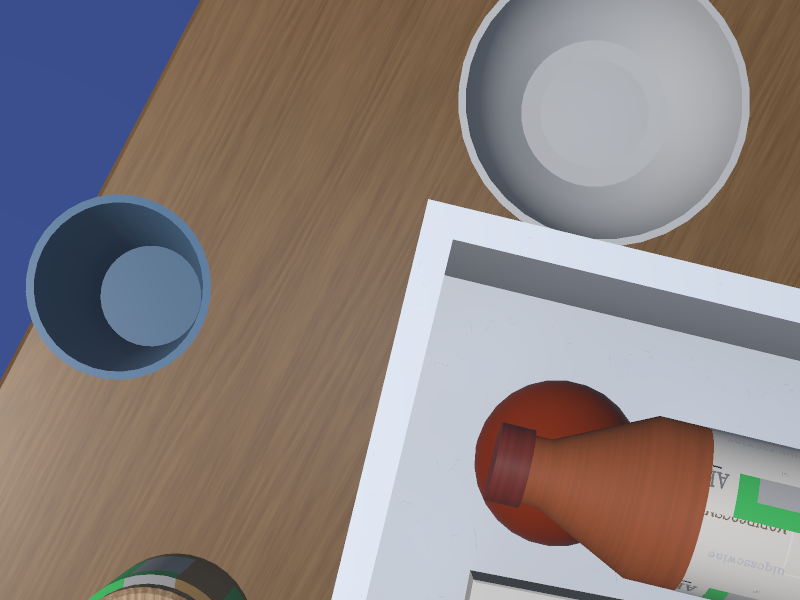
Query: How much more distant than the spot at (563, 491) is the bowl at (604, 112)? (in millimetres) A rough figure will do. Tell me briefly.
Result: Something like 107 mm.
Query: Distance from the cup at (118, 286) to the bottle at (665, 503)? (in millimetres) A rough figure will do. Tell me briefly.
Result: Straight line: 257 mm.
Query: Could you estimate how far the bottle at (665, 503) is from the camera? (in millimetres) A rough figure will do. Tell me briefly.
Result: That's 681 mm.
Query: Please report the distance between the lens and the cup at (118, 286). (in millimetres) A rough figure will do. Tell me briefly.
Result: The cup at (118, 286) sits about 801 mm away.
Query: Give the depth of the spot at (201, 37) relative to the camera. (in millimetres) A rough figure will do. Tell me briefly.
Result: Somewhere near 809 mm.
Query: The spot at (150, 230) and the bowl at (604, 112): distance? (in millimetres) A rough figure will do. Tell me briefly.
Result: It's about 198 mm.
